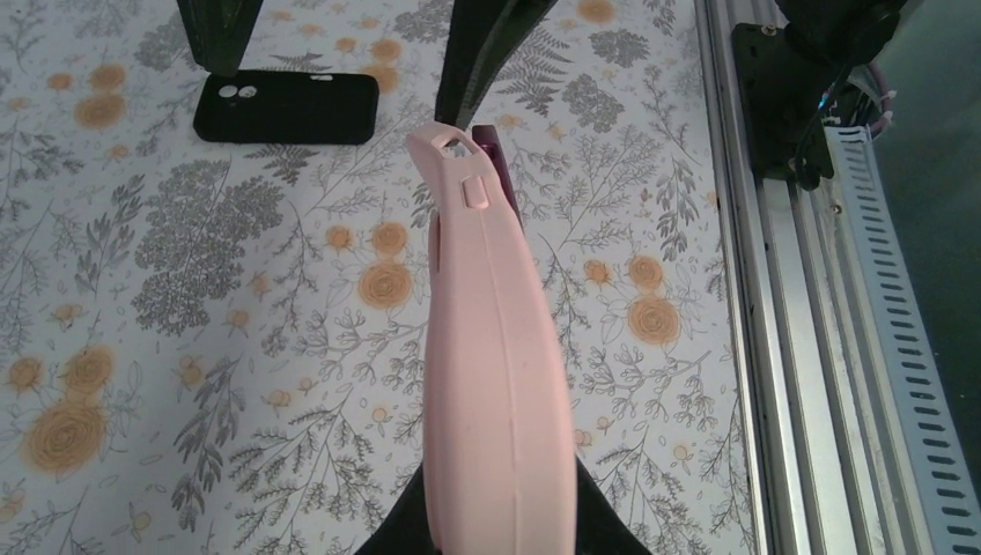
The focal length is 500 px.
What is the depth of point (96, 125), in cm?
42.2
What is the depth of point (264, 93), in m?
0.445
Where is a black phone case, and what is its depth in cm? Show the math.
Location: (287, 106)
Endpoints: (198, 105), (376, 109)
Span in the image = √((376 − 198)² + (109 − 105)²) = 178 px
Real span ≈ 15.3 cm
Distance = focal length × real span / span in the image = 500 × 15.3 / 178 = 43.0 cm
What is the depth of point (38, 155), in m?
0.405
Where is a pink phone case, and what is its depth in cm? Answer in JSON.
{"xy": [499, 459], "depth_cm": 5.9}
